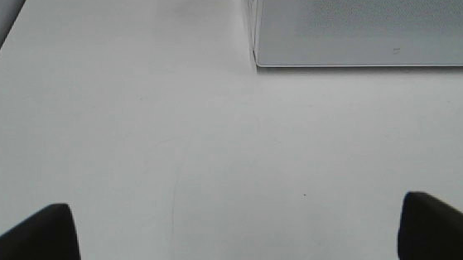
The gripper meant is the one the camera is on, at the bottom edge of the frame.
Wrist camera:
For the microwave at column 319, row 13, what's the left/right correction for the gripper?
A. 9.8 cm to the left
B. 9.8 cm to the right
B.
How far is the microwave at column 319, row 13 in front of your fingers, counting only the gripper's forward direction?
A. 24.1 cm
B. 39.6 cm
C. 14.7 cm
B.
